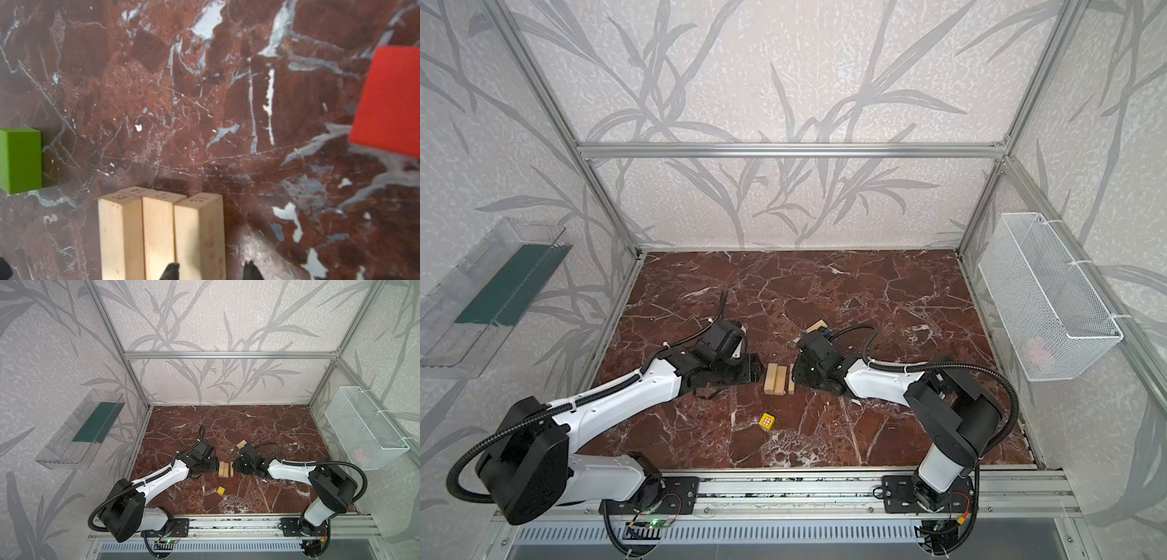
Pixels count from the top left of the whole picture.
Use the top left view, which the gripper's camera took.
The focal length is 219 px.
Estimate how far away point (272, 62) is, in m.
0.10
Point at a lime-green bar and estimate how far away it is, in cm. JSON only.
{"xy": [20, 160], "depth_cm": 22.4}
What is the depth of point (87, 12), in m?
0.17
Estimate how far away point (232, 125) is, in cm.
11.4
